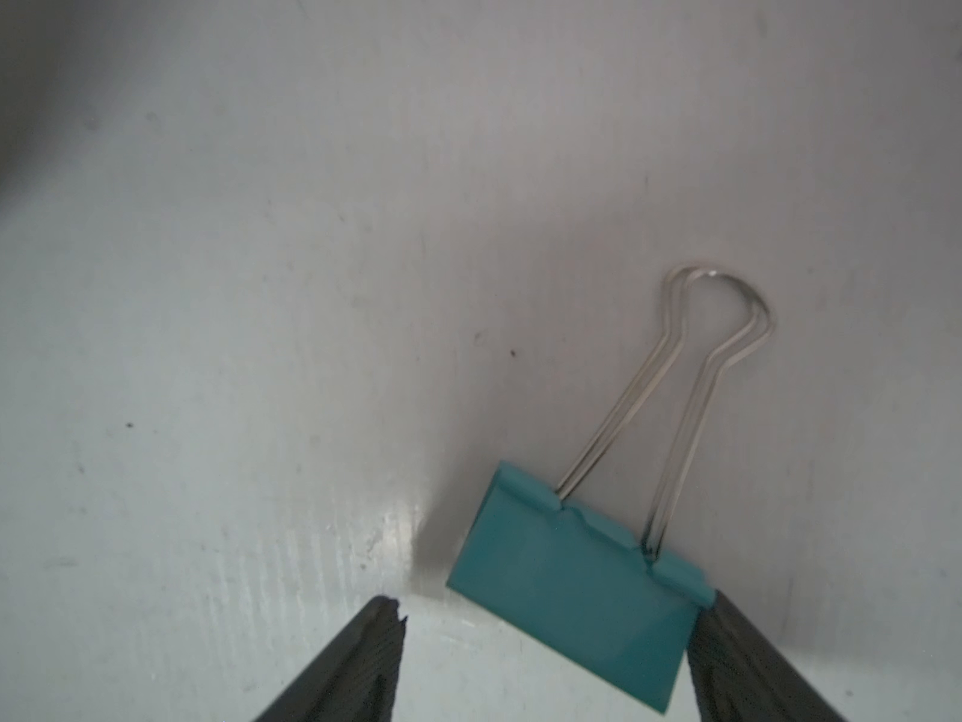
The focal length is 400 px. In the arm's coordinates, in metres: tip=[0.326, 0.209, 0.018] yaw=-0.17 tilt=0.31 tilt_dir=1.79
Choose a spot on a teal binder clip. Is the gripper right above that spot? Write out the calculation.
Teal binder clip: pixel (590, 588)
Spot straight below the gripper: (523, 605)
Offset right in the picture ~ 0.015 m
Offset up in the picture ~ 0.010 m
Picture right, in the arm's axes = (cos(yaw), sin(yaw)) = (cos(-0.17), sin(-0.17)) = (0.986, -0.169)
Picture up, in the arm's axes = (-sin(yaw), cos(yaw)) = (0.169, 0.986)
Move = offset right * picture right + offset up * picture up = 0.015 * (0.986, -0.169) + 0.010 * (0.169, 0.986) = (0.016, 0.007) m
Target = tip + move = (0.326, 0.209) + (0.016, 0.007) = (0.342, 0.216) m
Distance to move = sqrt(0.016**2 + 0.007**2) = 0.017 m
Lined up (within 0.02 m)? 0.017 < 0.02, so yes
